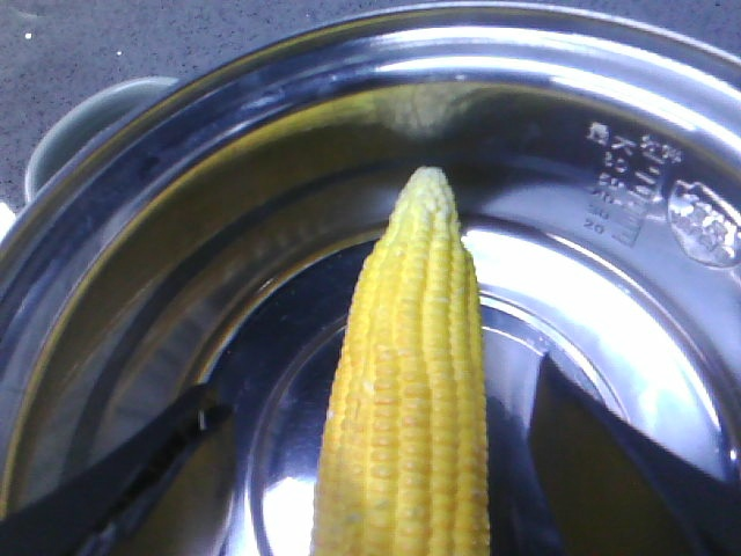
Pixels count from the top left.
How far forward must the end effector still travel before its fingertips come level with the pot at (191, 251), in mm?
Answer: 85
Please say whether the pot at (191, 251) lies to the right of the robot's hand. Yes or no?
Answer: no
